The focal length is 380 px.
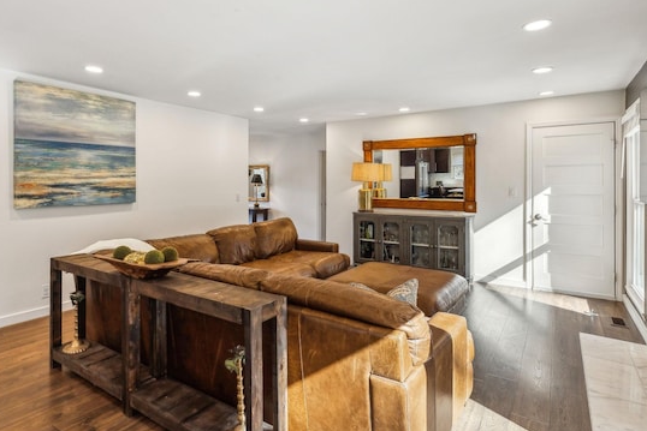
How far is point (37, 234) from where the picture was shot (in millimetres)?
3624

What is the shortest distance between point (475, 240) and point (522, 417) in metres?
3.26

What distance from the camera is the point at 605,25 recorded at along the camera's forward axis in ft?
8.55

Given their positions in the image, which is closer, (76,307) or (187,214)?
(76,307)

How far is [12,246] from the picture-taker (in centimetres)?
345

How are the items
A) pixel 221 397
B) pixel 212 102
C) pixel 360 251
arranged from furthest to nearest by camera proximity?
pixel 360 251
pixel 212 102
pixel 221 397

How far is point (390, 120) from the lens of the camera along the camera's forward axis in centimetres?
579

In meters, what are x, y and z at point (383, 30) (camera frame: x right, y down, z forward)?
(0.41, -1.28, 2.61)

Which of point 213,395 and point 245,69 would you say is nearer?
point 213,395

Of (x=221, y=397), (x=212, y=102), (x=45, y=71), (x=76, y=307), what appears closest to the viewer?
(x=221, y=397)

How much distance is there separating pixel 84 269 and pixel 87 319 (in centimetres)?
69

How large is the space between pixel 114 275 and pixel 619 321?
441 cm

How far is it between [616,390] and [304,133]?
253 inches

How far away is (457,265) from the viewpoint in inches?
198

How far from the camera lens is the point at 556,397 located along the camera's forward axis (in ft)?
7.78

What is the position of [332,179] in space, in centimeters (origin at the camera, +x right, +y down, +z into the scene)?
(15, -61, 637)

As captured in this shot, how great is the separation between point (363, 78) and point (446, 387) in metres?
2.93

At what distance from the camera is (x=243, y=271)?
6.50 ft

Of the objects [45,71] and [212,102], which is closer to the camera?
[45,71]

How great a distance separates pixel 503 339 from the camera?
328 cm

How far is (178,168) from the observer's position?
498cm

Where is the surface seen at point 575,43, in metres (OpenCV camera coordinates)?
(1.91, -1.31, 2.91)

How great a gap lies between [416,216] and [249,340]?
13.6 feet
